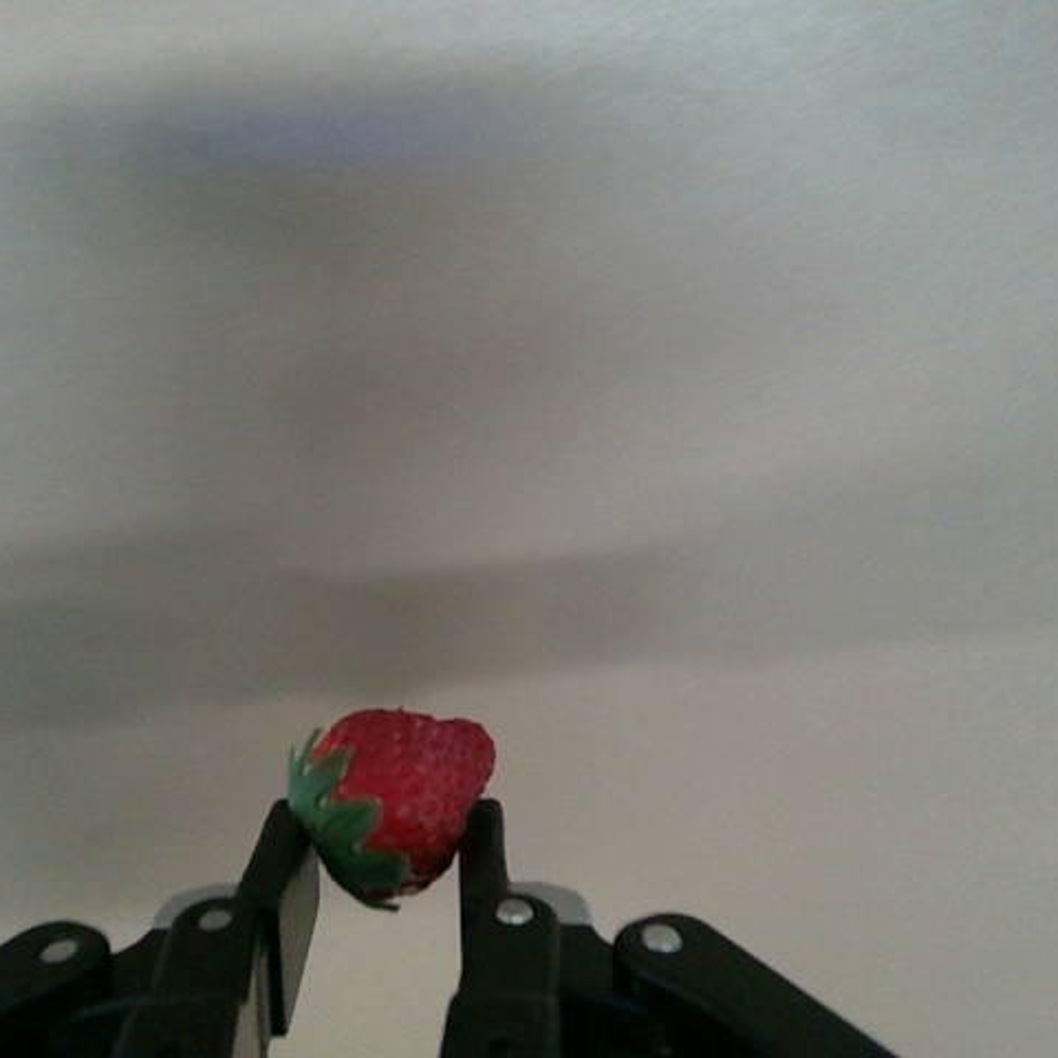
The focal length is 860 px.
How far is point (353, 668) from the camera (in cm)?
22.7
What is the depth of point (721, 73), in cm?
15.7
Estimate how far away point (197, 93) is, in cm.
16.3
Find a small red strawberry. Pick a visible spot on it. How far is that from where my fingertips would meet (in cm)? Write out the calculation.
Where the fingertips would meet: at (385, 843), depth ≈ 16.4 cm
Small red strawberry: at (384, 787), depth ≈ 14.1 cm
Forward = object depth - fingertip depth = 14.1 - 16.4 = -2.3 cm
Right of the fingertips ≈ 0.1 cm
Down from the fingertips ≈ -1.7 cm
Straight-line distance = √(forward² + right² + down²) = √((-2.3)² + 0.1² + (-1.7)²) = 2.9 cm
